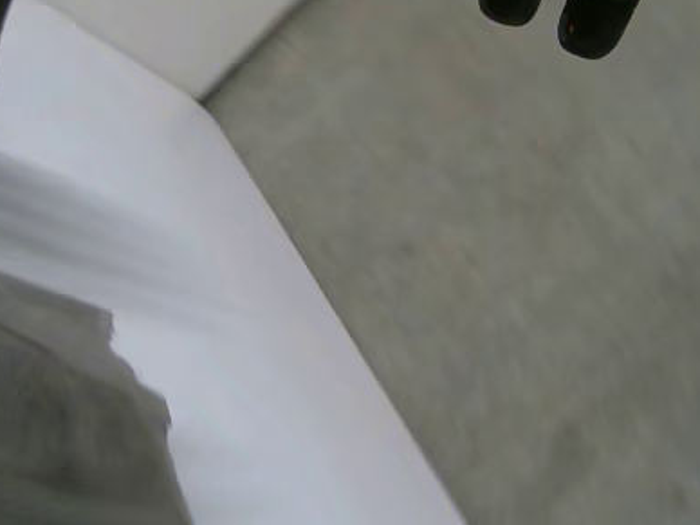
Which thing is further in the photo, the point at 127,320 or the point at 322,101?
the point at 322,101

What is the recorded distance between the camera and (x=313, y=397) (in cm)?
55.8

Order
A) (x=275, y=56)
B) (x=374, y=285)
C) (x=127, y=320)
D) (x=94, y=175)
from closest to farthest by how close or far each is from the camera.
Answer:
(x=127, y=320)
(x=94, y=175)
(x=374, y=285)
(x=275, y=56)

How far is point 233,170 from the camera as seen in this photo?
806 millimetres

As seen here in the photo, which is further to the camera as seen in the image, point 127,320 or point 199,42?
point 199,42

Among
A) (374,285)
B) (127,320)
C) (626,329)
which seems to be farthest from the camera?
(374,285)

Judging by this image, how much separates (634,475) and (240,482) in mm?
333

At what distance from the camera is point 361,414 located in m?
0.61

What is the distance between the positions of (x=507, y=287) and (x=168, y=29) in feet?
1.58

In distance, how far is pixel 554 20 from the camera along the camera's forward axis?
0.70 meters

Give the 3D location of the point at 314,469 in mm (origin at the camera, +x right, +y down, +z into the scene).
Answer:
(-24, 136, 481)

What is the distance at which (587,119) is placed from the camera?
2.169ft

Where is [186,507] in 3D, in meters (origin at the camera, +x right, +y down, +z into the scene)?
(-0.078, 0.117, 0.344)

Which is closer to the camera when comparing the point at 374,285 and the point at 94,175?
the point at 94,175

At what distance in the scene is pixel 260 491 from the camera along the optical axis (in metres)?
0.41

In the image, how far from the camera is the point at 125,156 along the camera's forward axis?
1.873ft

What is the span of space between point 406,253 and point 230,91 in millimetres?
352

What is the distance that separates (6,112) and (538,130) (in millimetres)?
468

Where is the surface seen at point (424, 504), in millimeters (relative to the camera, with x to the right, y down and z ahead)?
(58, 191, 588)

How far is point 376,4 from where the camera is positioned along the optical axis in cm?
81.9

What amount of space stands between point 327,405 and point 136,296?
0.20 meters

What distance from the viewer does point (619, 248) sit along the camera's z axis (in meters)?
0.62

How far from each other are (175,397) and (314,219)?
0.41 meters
